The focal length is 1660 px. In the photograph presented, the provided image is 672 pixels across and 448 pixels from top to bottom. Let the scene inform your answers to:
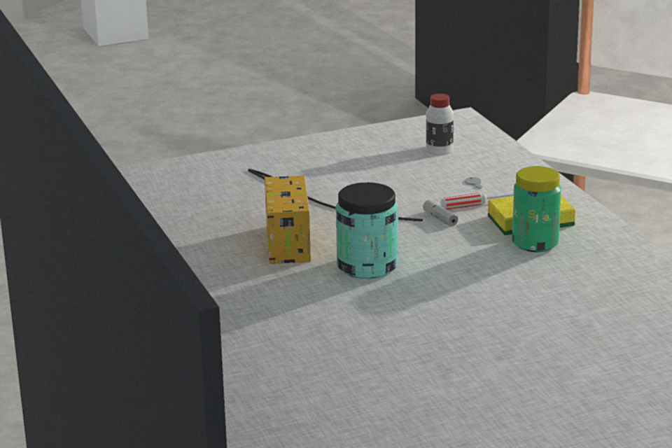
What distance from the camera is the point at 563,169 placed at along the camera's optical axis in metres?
3.519

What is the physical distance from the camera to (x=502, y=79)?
454.8cm

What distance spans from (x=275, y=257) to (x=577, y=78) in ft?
7.213

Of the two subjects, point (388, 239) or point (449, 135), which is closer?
point (388, 239)

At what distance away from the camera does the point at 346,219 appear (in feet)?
7.323

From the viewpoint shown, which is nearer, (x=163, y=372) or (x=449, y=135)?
(x=163, y=372)

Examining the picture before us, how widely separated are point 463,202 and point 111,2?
3353 millimetres

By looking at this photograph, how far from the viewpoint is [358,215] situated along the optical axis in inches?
87.56

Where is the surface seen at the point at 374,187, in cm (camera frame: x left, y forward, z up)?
(-5.3, 226.7, 5.0)

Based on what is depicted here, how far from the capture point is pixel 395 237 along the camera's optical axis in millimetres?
2260

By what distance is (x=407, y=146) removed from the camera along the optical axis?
2.689 m

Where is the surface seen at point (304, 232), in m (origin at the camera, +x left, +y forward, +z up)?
(0.044, 2.294, -0.011)

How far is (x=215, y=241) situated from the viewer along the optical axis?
93.69 inches

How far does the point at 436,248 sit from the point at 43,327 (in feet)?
1.908

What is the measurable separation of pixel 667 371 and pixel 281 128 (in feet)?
9.858

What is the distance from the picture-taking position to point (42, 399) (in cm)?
252.7
